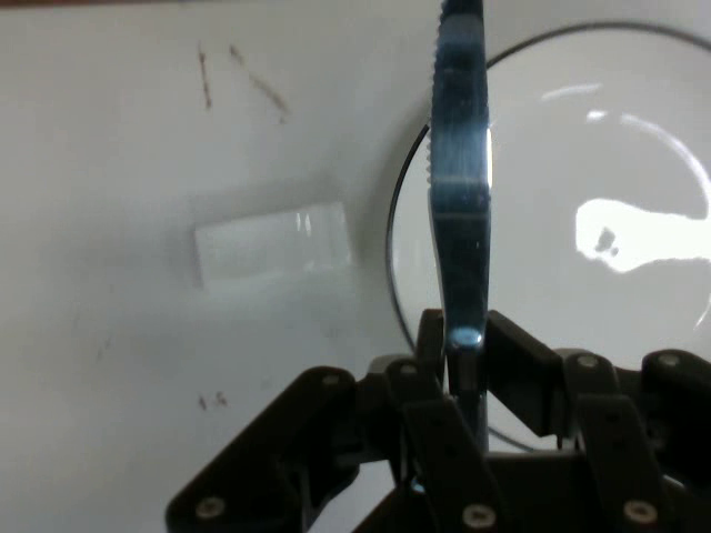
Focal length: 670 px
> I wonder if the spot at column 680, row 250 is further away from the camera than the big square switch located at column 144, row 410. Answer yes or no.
This image doesn't seem to have a big square switch in it.
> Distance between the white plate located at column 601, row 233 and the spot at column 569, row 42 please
Roughly 8.7cm in a straight line.
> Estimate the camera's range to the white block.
That's 30.5cm.
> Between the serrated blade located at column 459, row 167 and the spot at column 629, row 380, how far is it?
Around 6.2cm, point to point.
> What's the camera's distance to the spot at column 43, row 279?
Approximately 33.1cm.
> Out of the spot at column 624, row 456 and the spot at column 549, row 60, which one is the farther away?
The spot at column 549, row 60.
